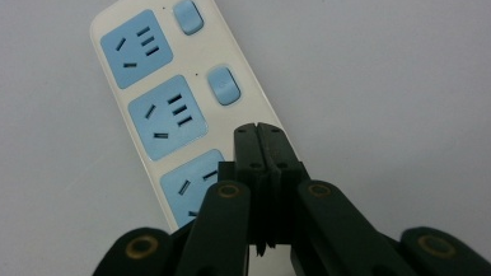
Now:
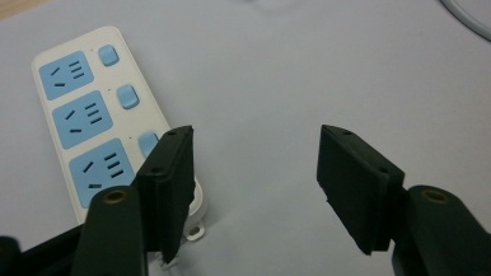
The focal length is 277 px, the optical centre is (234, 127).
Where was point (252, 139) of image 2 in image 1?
[393, 139]
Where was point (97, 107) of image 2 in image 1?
[183, 101]
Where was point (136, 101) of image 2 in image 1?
[237, 92]
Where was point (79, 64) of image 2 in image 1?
[150, 32]
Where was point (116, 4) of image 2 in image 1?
out of view
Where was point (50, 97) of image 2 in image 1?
[121, 84]
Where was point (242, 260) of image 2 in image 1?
out of view
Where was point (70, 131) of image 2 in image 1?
[154, 136]
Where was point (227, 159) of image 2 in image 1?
[355, 167]
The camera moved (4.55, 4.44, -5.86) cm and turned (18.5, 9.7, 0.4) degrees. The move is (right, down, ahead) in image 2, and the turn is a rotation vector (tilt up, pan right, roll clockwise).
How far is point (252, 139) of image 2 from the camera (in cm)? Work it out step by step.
Match in image 1: (393, 139)
Lens distortion: small
Corrected for the turn = (393, 139) rotated by (-18.5, -9.7, -0.4) degrees = (344, 228)
Parallax in x = 344 - 252 = 92 px
Pixels from centre = 344 - 234 = 110 px
Depth = (focal length × move right - pixels from centre × move ahead) / parallax = (277 × 4.55 - 110 × (-5.86)) / 92 = (1260.35 - (-644.6)) / 92 = 1904.95 / 92 = 20.7 cm
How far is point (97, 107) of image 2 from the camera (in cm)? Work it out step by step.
Match in image 1: (183, 101)
Lens distortion: small
Corrected for the turn = (183, 101) rotated by (-18.5, -9.7, -0.4) degrees = (130, 193)
Parallax in y = 193 - 107 = 86 px
Pixels from centre = 193 - 127 = 66 px
Depth = (focal length × move down - pixels from centre × move ahead) / parallax = (277 × 4.44 - 66 × (-5.86)) / 86 = (1229.88 - (-386.76)) / 86 = 1616.64 / 86 = 18.8 cm
